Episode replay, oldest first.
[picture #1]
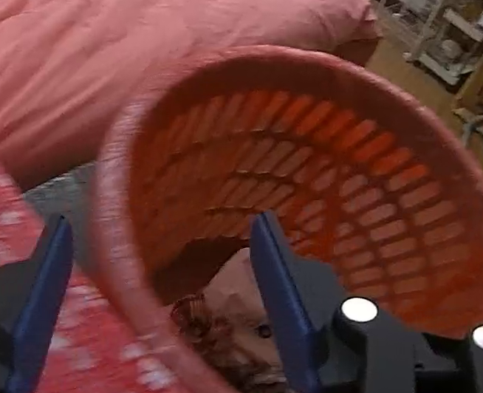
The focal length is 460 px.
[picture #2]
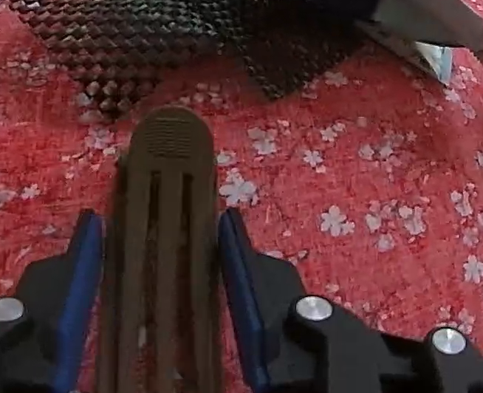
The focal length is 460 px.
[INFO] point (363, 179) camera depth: 16.5 centimetres.
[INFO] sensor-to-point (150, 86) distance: 14.8 centimetres.
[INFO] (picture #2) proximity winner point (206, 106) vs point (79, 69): Point (79, 69).
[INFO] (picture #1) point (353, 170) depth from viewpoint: 37.6 centimetres.
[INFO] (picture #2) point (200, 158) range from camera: 12.7 centimetres.
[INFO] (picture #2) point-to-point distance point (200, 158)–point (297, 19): 9.2 centimetres.
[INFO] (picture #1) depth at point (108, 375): 14.9 centimetres.
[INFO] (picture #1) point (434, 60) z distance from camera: 185.5 centimetres.
